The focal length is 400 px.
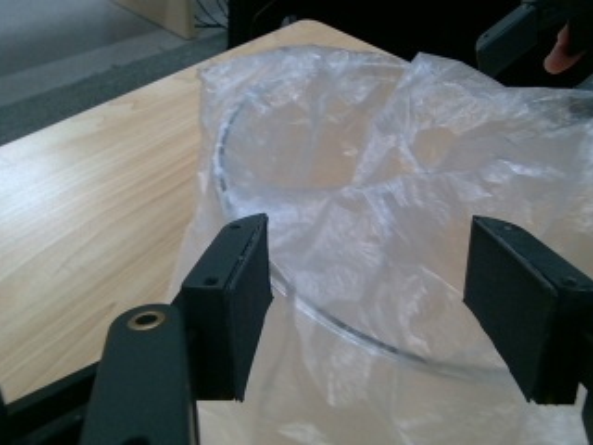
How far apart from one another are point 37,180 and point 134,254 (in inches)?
4.38

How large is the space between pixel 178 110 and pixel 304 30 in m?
0.267

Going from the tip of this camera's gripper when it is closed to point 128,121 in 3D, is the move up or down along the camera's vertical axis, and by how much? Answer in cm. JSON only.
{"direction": "up", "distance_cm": 10.4}

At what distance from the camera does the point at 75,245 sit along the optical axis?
298 mm

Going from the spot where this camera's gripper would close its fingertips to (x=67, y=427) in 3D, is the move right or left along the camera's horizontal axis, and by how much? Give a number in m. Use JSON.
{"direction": "left", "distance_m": 0.053}

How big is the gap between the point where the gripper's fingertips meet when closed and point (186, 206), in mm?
247

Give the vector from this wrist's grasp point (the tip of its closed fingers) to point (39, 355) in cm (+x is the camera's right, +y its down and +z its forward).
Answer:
(-16.7, 6.9, 13.3)

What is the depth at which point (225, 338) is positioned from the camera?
72 millimetres

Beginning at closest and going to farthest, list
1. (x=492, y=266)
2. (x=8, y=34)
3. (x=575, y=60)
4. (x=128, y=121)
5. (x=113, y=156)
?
(x=492, y=266), (x=575, y=60), (x=113, y=156), (x=128, y=121), (x=8, y=34)

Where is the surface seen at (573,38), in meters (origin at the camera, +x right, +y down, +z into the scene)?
(0.164, -0.109, 0.222)

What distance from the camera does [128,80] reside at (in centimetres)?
160.7

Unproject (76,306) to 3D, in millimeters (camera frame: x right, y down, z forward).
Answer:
(-138, 53, 267)

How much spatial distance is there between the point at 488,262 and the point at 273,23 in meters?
1.714

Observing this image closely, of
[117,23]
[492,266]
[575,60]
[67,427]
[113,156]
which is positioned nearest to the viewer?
[67,427]

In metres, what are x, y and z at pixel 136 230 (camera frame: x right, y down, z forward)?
(-0.119, 0.006, 0.313)

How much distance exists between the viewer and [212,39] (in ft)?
6.308

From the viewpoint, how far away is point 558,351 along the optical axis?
6.6 cm

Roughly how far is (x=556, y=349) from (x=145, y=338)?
6.9cm

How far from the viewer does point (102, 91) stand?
1537 mm

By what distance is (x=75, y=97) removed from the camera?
4.899ft

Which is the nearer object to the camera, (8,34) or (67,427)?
(67,427)

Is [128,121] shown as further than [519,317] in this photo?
Yes

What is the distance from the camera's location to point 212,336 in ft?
0.238

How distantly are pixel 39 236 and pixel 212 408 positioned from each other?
0.177 m

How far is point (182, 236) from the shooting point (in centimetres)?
31.3

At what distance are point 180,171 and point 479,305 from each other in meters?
0.312

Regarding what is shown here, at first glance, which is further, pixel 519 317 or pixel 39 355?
pixel 39 355
